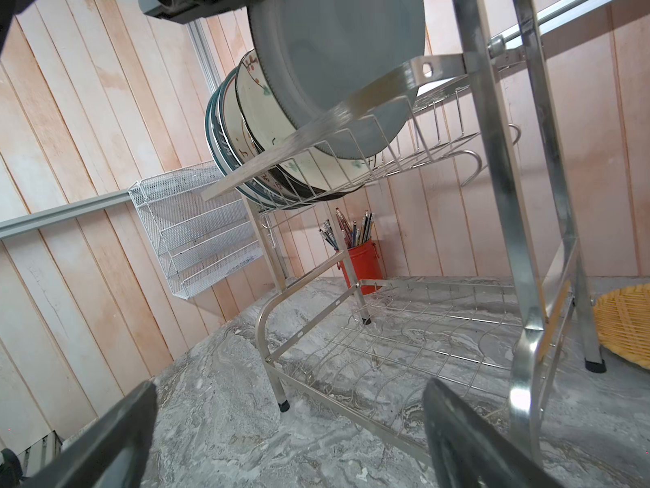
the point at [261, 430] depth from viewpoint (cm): 39.8
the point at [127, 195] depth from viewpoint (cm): 66.4
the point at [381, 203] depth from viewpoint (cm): 71.8
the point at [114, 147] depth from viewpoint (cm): 66.6
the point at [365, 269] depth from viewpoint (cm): 67.2
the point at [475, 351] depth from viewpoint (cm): 42.6
